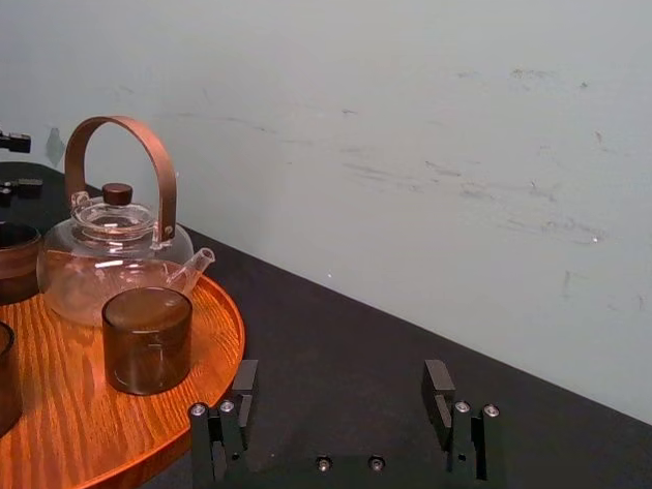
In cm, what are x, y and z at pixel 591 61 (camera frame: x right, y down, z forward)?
(23.1, -15.9, 35.2)

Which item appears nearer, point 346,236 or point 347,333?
point 347,333

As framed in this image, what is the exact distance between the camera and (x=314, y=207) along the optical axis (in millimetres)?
533

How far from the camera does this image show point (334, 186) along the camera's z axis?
0.511 metres

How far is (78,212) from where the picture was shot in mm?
385

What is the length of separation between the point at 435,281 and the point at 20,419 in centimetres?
39.9

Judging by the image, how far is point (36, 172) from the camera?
801mm

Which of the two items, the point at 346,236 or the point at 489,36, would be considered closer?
the point at 489,36

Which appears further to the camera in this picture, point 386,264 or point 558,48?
point 386,264

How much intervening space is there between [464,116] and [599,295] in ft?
0.727

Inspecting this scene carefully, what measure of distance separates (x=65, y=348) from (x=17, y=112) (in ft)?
2.488

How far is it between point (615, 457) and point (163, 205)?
1.455ft

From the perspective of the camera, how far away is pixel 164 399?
31.5 centimetres

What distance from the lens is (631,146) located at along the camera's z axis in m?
0.353

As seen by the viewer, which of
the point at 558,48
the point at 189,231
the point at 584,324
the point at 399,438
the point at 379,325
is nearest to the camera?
the point at 399,438

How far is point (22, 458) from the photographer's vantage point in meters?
0.252

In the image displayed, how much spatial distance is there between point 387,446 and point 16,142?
473 millimetres

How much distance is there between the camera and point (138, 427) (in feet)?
0.941

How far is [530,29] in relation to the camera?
368 mm

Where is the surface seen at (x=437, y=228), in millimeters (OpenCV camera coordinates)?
(125, -17, 459)

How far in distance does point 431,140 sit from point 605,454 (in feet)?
1.088

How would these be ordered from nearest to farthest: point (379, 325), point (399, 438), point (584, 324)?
point (399, 438) → point (584, 324) → point (379, 325)

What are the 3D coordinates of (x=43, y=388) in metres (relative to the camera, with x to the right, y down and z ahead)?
(-0.214, 0.109, 0.305)
